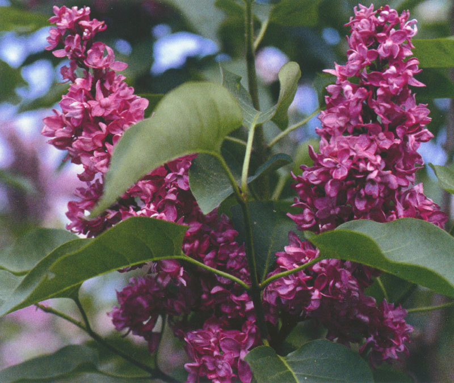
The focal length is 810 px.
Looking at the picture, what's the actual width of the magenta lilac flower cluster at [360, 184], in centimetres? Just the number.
7.9

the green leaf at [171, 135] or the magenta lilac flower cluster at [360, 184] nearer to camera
green leaf

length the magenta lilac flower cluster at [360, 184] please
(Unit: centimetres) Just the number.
17.1

